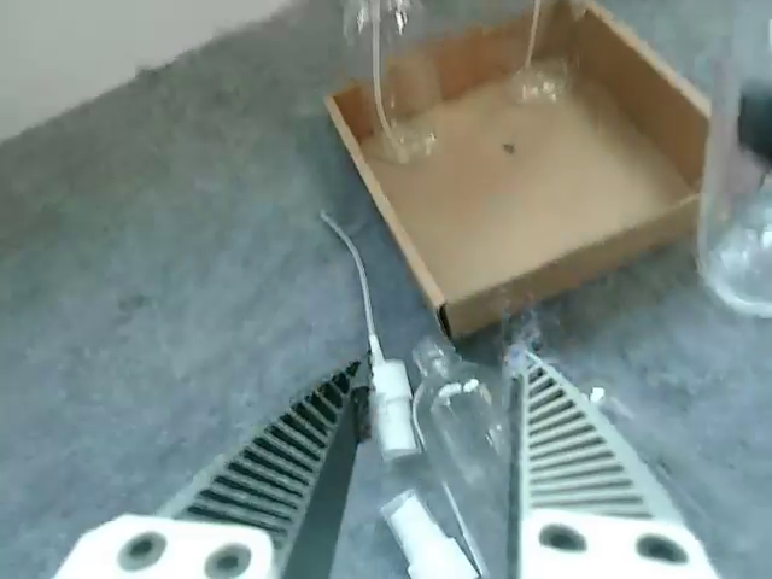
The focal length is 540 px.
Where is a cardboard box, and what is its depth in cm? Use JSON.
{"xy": [534, 198], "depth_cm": 28.7}
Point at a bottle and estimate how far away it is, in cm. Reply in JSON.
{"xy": [460, 401], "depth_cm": 24.7}
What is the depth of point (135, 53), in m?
0.40
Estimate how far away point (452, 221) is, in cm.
29.1
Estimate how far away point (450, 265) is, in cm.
27.9
